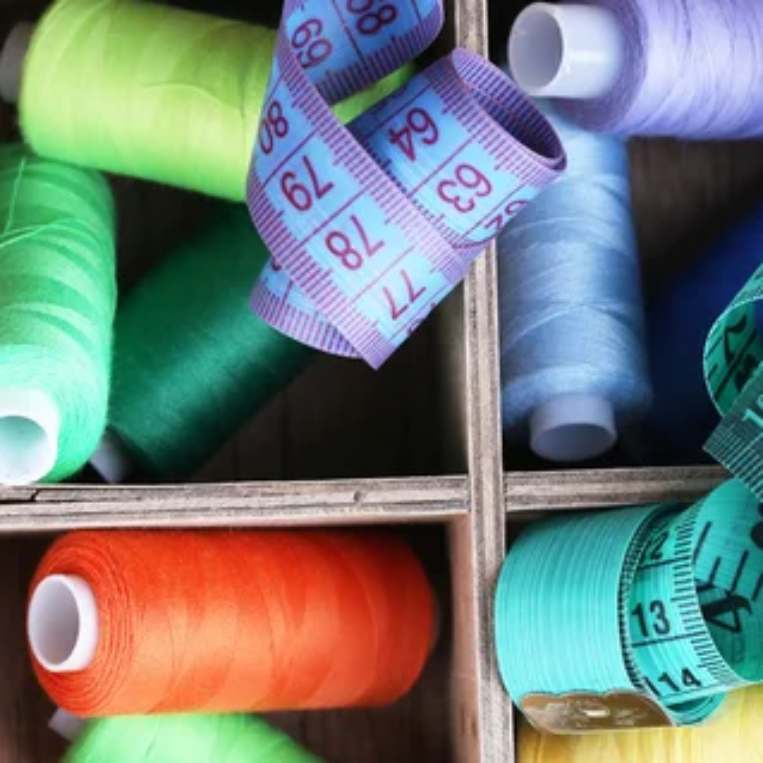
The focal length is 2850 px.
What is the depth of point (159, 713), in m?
0.42
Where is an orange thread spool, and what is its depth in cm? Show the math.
Pixel: (226, 623)
Edge pixels: (29, 623), (431, 618)
Apparent size = √((431 − 29)² + (623 − 618)²) = 402 px
True size ≈ 5.8 cm
Depth = focal length × true size / apparent size = 2850 × 5.8 / 402 = 41.1 cm
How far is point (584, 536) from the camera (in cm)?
40.5
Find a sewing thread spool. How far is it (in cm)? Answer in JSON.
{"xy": [740, 759], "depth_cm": 40.8}
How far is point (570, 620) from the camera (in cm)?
39.7
